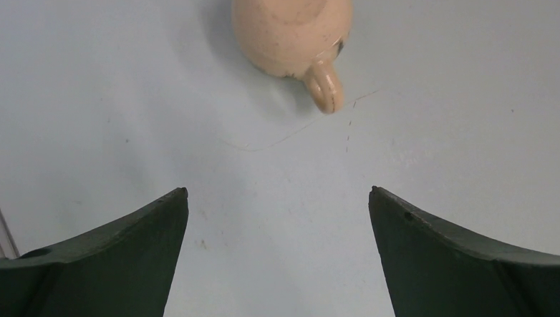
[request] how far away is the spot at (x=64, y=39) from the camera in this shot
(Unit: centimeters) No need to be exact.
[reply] 31
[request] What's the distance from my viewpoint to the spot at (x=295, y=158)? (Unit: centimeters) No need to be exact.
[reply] 31
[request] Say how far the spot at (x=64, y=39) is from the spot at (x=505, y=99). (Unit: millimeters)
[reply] 453
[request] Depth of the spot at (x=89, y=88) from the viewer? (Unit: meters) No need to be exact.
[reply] 0.31
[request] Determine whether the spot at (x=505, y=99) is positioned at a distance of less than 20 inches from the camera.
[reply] Yes
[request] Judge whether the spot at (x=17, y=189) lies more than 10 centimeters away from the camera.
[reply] Yes
